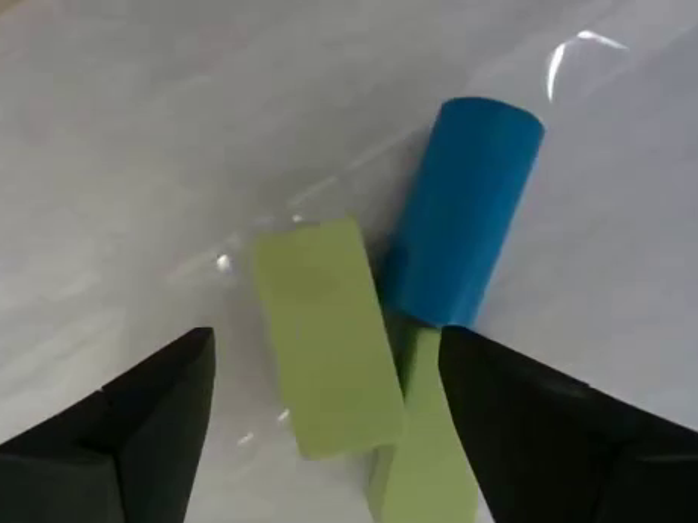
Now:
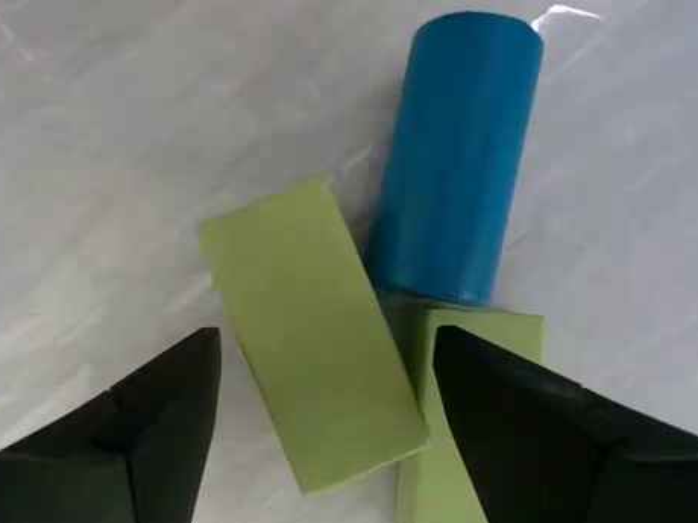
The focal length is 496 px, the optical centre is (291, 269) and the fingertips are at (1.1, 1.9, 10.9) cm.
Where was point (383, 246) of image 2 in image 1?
[393, 275]
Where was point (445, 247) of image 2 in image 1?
[442, 283]
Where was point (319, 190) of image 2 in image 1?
[349, 227]
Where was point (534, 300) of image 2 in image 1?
[509, 330]
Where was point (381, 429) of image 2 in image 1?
[371, 418]
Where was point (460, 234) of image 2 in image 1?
[455, 274]
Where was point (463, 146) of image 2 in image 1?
[466, 206]
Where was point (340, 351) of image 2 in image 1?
[347, 355]
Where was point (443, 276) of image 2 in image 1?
[438, 305]
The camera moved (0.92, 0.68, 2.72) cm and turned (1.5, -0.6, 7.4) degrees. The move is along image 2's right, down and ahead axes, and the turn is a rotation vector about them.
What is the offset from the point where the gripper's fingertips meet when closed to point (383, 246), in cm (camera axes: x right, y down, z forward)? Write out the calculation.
Match in image 1: (393, 275)
Lens distortion: small
With the camera's turn undone = (393, 275) rotated by (-1.5, 0.6, -7.4) degrees = (399, 274)
Disparity in y = 274 - 246 = 28 px
Pixels from centre = 274 - 269 = 5 px
Depth = (focal length · move down - pixels from centre · move ahead) / disparity = (496 · 0.68 - 5 · 2.72) / 28 = (337.28 - 13.6) / 28 = 323.68 / 28 = 11.6 cm
Right of the camera = (x - centre x) · depth / focal length = (383 - 291) · 11.6 / 496 = 2.2 cm
Down from the camera = (y - centre y) · depth / focal length = (246 - 269) · 11.6 / 496 = -0.5 cm
From the fingertips = (right, down, depth) - fingertips = (2.2, -0.5, 11.6) - (1.1, 1.9, 10.9) = (1.1, -2.4, 0.7) cm
Would closing now pinch that exact spot? no
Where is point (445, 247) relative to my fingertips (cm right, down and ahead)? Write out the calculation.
Match in image 1: (442, 283)
Lens distortion: small
With the camera's turn undone = (442, 283) rotated by (-1.5, 0.6, -7.4) degrees = (449, 276)
Disparity in y = 276 - 247 = 29 px
Pixels from centre = 276 - 269 = 7 px
Depth = (focal length · move down - pixels from centre · move ahead) / disparity = (496 · 0.68 - 7 · 2.72) / 29 = (337.28 - 19.04) / 29 = 318.24 / 29 = 11.0 cm
Right of the camera = (x - centre x) · depth / focal length = (445 - 291) · 11.0 / 496 = 3.4 cm
Down from the camera = (y - centre y) · depth / focal length = (247 - 269) · 11.0 / 496 = -0.5 cm
From the fingertips = (right, down, depth) - fingertips = (3.4, -0.5, 11.0) - (1.1, 1.9, 10.9) = (2.3, -2.4, 0.1) cm
Would closing now pinch that exact spot? no
